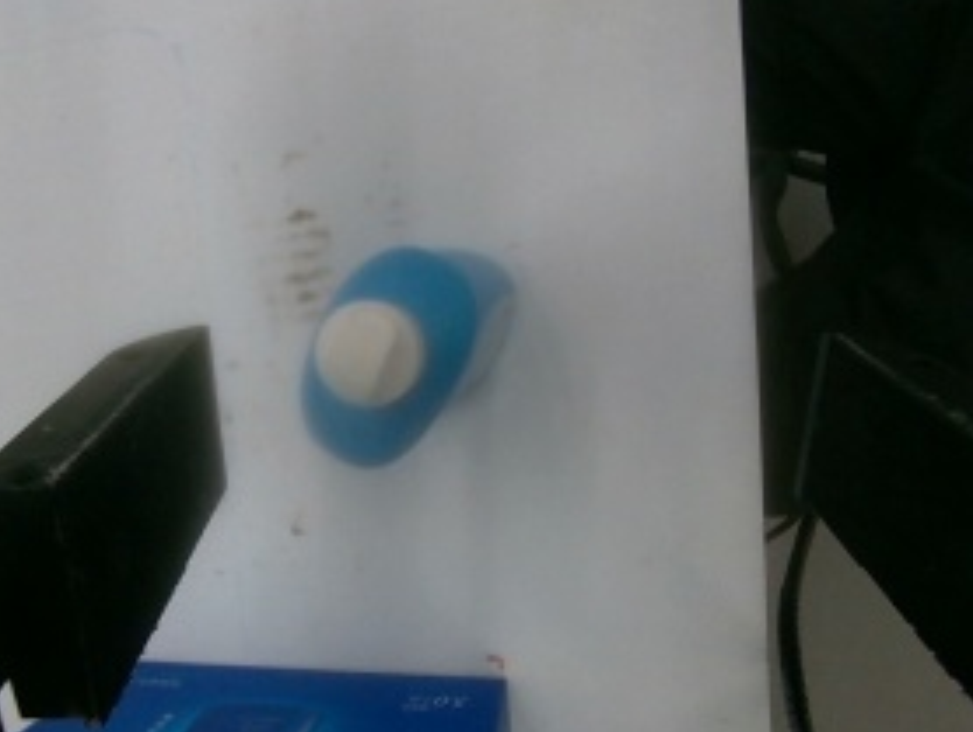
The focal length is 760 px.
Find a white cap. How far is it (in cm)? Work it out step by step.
Pixel: (369, 351)
Opposite edges: (313, 351), (421, 351)
Size in the image = 421 − 313 = 108 px
Real size ≈ 3.4 cm
Distance from the camera = focal length × real size / size in the image = 760 × 3.4 / 108 = 23.9 cm
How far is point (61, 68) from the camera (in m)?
0.45
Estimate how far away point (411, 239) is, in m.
0.42
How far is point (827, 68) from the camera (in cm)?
47.4
